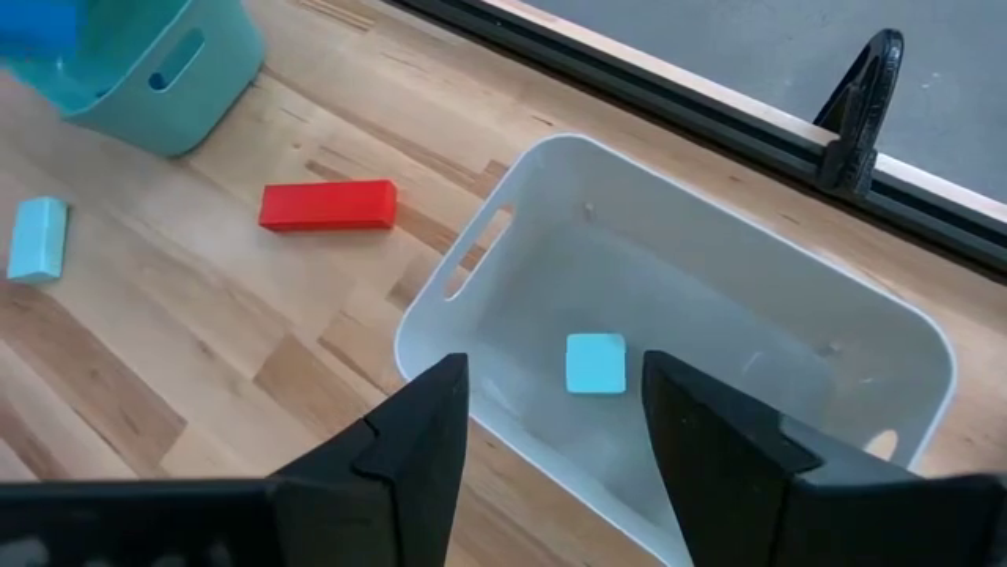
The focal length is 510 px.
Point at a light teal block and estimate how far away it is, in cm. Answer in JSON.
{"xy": [33, 266], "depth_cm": 36.1}
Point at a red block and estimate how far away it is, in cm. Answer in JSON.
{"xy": [351, 205], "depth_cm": 33.0}
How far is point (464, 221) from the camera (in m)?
0.329
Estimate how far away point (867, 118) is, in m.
0.258
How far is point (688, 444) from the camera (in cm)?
8.4
